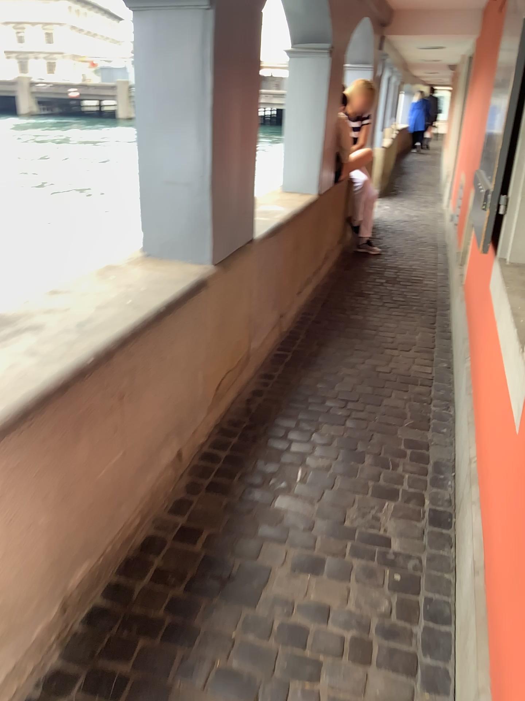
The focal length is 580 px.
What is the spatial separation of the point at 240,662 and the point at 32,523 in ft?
2.05

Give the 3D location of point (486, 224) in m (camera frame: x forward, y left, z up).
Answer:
(2.17, -0.84, 0.44)

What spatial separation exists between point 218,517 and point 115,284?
0.88 metres

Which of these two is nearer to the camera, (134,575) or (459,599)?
(459,599)

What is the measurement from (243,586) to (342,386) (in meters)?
1.44

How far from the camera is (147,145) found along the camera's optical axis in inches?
86.4

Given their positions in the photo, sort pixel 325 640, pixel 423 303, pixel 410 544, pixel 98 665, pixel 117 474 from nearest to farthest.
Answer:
pixel 98 665 → pixel 325 640 → pixel 117 474 → pixel 410 544 → pixel 423 303

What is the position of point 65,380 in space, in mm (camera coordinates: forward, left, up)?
(1383, 465, -90)

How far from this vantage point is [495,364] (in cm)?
211

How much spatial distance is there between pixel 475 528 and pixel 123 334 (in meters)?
1.08

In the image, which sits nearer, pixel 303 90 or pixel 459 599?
pixel 459 599

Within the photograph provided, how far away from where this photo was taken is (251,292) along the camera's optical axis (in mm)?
2828

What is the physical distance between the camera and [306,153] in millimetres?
4086

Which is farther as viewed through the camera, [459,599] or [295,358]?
[295,358]

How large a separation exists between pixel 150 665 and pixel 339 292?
3294mm

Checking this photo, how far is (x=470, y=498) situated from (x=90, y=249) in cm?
155

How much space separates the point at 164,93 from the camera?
6.88 feet

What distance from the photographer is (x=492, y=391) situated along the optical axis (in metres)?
1.98

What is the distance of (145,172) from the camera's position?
2246mm

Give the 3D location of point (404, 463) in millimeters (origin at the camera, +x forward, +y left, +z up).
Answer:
(2328, -572, -478)

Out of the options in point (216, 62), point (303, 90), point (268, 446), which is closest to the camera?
point (216, 62)

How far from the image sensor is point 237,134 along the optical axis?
2303 millimetres

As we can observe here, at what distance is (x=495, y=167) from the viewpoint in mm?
2205
